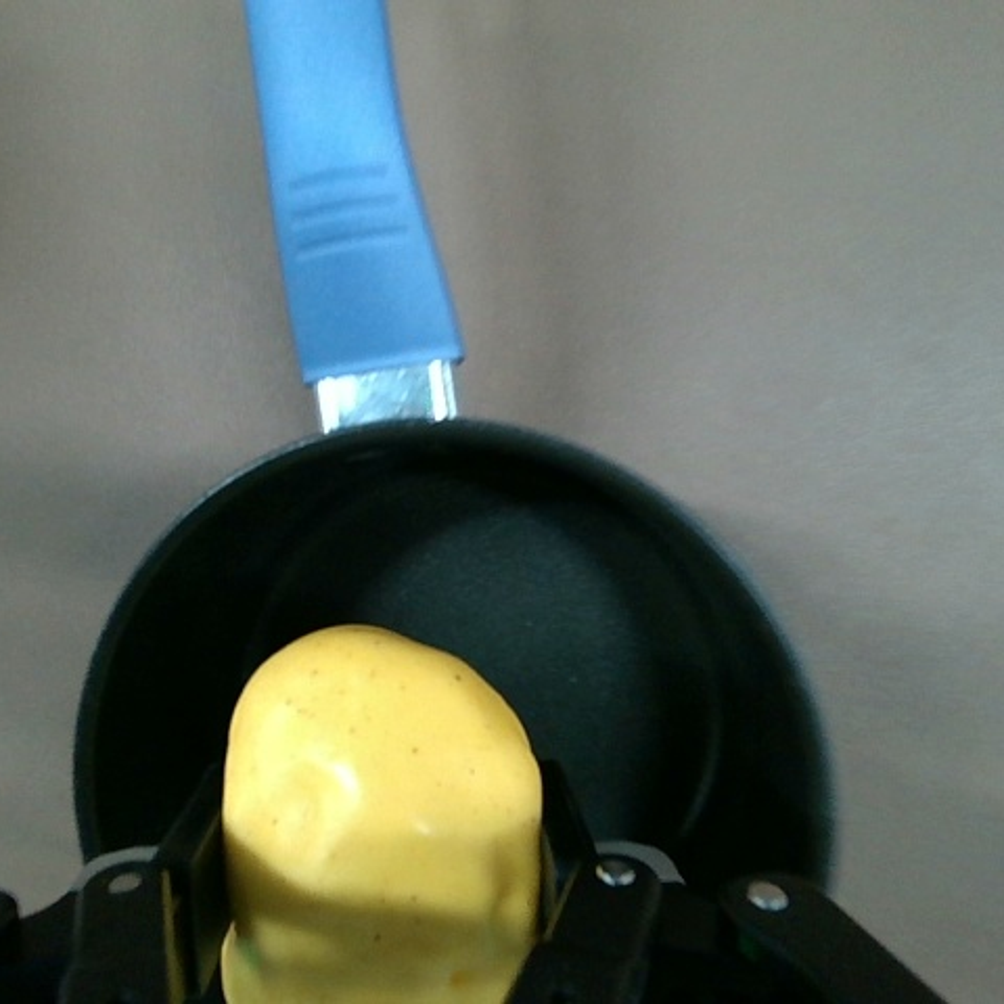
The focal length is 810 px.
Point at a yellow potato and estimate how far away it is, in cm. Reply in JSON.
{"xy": [381, 804], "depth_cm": 12.4}
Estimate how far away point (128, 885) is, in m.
0.11
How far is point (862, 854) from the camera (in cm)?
23.7
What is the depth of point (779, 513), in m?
0.24
